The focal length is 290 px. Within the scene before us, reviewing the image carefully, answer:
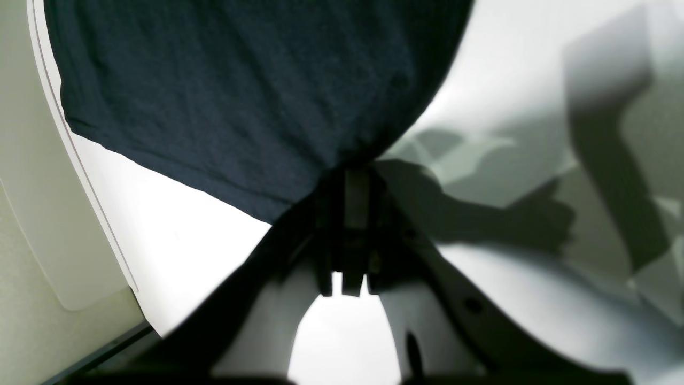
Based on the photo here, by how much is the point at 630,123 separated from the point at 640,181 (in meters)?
0.016

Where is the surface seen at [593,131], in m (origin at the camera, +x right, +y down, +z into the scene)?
(0.065, -0.017, 0.076)

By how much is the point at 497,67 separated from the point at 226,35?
11.8 centimetres

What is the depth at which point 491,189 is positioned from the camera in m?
0.097

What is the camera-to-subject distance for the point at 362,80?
0.342 ft

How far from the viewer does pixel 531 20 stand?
0.240 feet

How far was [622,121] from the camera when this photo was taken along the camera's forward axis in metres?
0.072

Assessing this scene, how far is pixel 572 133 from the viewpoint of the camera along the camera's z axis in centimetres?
7.9

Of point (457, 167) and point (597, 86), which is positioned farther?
point (457, 167)

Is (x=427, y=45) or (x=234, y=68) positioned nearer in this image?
(x=427, y=45)

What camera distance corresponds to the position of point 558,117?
3.11 inches

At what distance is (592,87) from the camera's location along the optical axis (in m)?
0.073

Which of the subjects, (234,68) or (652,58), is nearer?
(652,58)

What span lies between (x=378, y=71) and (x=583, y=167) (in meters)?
0.068

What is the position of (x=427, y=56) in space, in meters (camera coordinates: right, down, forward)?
(0.025, -0.043, 0.090)

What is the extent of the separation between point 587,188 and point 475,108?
0.039 m

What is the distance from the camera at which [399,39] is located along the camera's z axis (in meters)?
0.092

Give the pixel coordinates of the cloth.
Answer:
[240, 90]
